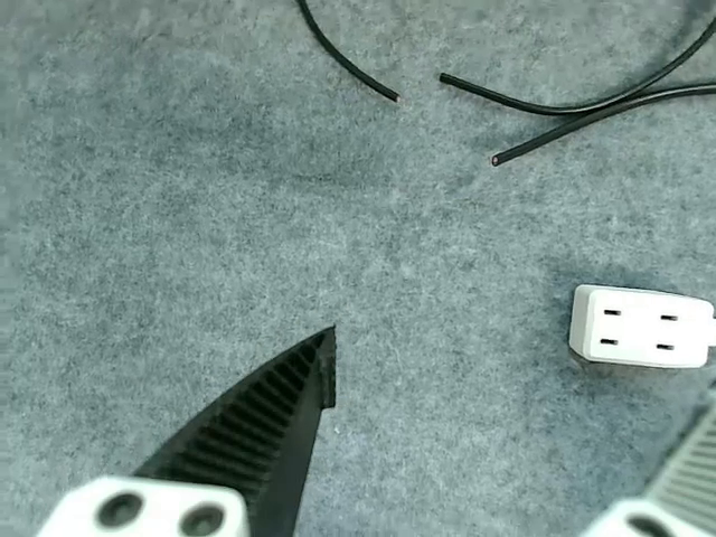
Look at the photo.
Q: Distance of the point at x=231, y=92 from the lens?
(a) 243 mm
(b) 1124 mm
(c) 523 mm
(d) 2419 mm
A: a
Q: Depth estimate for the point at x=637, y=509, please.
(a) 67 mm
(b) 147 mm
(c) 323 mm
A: a
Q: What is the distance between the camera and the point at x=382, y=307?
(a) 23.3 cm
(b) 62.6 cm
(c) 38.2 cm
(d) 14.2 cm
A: a
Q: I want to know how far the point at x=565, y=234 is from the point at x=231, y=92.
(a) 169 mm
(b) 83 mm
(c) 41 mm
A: a
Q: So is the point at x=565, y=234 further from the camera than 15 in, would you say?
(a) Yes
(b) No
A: b
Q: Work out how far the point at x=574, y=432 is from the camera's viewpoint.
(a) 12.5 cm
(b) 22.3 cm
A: b
